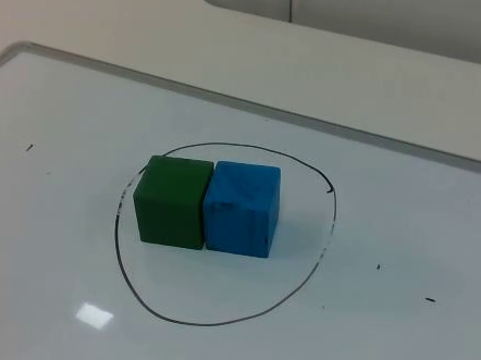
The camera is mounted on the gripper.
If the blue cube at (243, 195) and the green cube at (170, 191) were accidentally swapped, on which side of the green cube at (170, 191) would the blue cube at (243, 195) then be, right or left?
Left

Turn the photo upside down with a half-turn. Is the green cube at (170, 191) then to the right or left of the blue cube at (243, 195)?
Right

